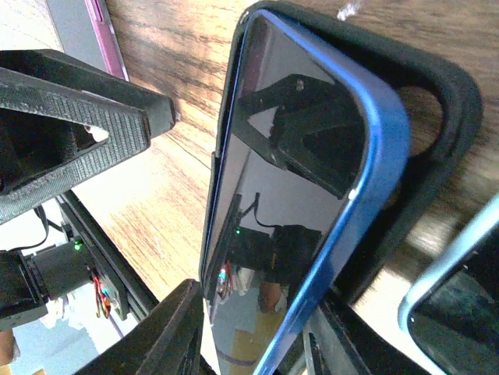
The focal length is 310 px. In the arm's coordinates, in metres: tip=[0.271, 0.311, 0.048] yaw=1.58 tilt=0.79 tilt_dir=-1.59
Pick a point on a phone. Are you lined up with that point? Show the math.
Phone: at (288, 180)
Where the gripper would land, going straight down: (253, 297)
Gap right in the image ≈ 0.009 m
Gap up in the image ≈ 0.042 m
Image right, in the arm's axes = (cos(yaw), sin(yaw)) = (cos(1.58), sin(1.58)) = (-0.009, 1.000)
Image up, in the arm's axes = (-sin(yaw), cos(yaw)) = (-1.000, -0.009)
Move = gap right × image right + gap up × image up = 0.009 × (-0.009, 1.000) + 0.042 × (-1.000, -0.009) = (-0.042, 0.009) m
Target = tip + move = (0.271, 0.311) + (-0.042, 0.009) = (0.229, 0.320) m
Length of the move = √((-0.042)² + 0.009²) = 0.043 m
Lined up (within 0.02 m)? 0.043 ≥ 0.02, so no
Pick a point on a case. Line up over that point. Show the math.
Case: at (444, 118)
Where the gripper would land, going straight down: (253, 297)
Gap right in the image ≈ 0.033 m
Gap up in the image ≈ 0.057 m
Image right, in the arm's axes = (cos(yaw), sin(yaw)) = (cos(1.58), sin(1.58)) = (-0.009, 1.000)
Image up, in the arm's axes = (-sin(yaw), cos(yaw)) = (-1.000, -0.009)
Move = gap right × image right + gap up × image up = 0.033 × (-0.009, 1.000) + 0.057 × (-1.000, -0.009) = (-0.057, 0.032) m
Target = tip + move = (0.271, 0.311) + (-0.057, 0.032) = (0.214, 0.343) m
Length of the move = √((-0.057)² + 0.032²) = 0.065 m
Lined up already (within 0.02 m)? 0.065 ≥ 0.02, so no
